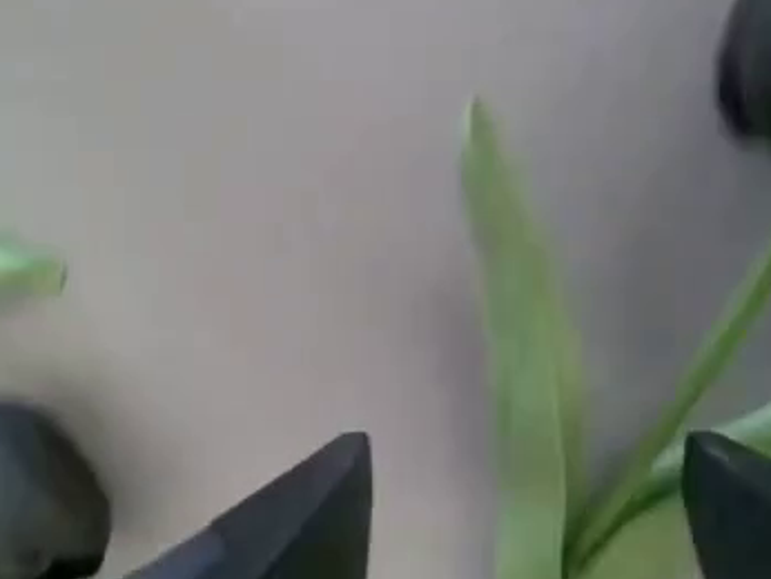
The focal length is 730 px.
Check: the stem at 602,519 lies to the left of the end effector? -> no
